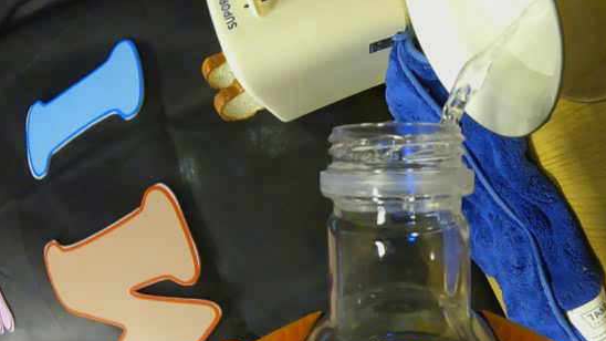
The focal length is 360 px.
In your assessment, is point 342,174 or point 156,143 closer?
point 342,174

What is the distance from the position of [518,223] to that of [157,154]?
0.489 metres

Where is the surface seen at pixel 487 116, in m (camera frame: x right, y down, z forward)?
(0.074, -0.026, 0.128)

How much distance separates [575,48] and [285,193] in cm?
42.4

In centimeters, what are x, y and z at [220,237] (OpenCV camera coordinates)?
(-11.9, 10.3, 48.1)

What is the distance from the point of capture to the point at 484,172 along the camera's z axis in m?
0.247

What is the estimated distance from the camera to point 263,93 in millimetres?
320

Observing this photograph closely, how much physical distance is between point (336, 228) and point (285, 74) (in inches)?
9.46

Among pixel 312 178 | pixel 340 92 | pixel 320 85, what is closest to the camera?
pixel 320 85

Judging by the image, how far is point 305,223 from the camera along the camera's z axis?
46.8 cm

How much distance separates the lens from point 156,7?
58.2cm

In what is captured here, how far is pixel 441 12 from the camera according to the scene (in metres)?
0.131

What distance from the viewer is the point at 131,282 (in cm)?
48.1

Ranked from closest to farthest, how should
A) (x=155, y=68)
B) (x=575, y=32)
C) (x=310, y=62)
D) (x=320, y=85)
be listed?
(x=575, y=32)
(x=310, y=62)
(x=320, y=85)
(x=155, y=68)

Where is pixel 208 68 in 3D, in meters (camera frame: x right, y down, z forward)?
(-0.118, -0.134, 0.395)

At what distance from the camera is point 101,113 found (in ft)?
1.796

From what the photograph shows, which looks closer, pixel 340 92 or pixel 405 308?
pixel 405 308

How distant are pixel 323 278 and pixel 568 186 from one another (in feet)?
1.125

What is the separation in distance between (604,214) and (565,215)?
0.036 metres

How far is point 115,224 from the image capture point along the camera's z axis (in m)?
0.498

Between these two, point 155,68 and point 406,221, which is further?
point 155,68

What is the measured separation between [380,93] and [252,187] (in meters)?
0.236

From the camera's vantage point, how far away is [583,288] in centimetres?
18.9
